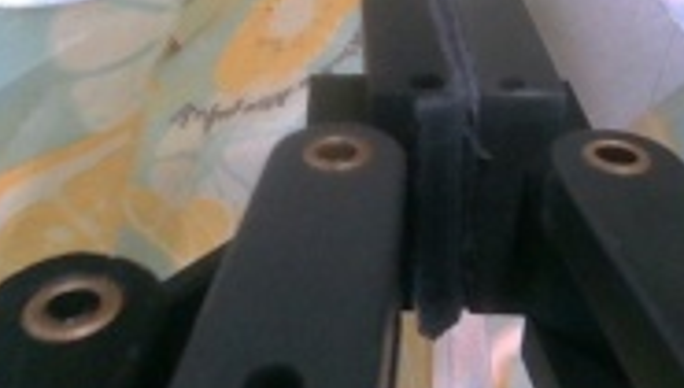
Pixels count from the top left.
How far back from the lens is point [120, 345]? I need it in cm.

5.2 cm

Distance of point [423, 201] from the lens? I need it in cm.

7.4 cm

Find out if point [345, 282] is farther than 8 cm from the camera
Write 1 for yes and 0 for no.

0

